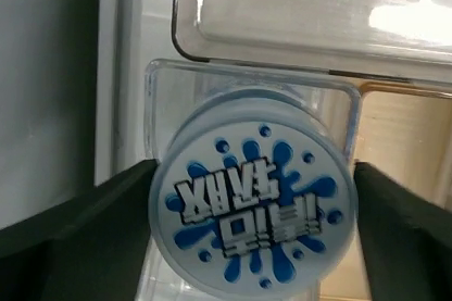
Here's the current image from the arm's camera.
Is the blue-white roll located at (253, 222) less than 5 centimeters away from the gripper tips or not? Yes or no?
yes
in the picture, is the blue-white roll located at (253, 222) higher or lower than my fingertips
lower
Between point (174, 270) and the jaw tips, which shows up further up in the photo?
the jaw tips
